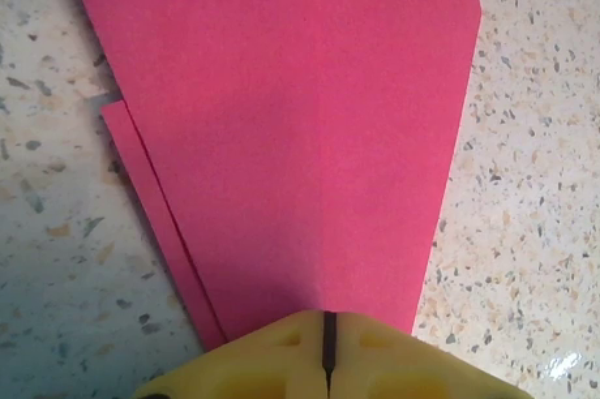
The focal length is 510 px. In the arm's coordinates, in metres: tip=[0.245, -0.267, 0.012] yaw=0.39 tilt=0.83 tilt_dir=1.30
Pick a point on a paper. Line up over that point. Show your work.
Paper: at (286, 65)
Going straight down, the gripper lands at: (315, 337)
Offset right in the image ≈ -0.009 m
Offset up in the image ≈ 0.051 m
Image right, in the arm's axes = (cos(yaw), sin(yaw)) = (cos(0.39), sin(0.39)) = (0.925, 0.380)
Image up, in the arm's axes = (-sin(yaw), cos(yaw)) = (-0.380, 0.925)
Move = offset right × image right + offset up × image up = -0.009 × (0.925, 0.380) + 0.051 × (-0.380, 0.925) = (-0.028, 0.044) m
Goal = tip + move = (0.245, -0.267) + (-0.028, 0.044) = (0.217, -0.223) m
Distance to move = √((-0.028)² + 0.044²) = 0.052 m
Lined up already (within 0.02 m)? 0.052 ≥ 0.02, so no
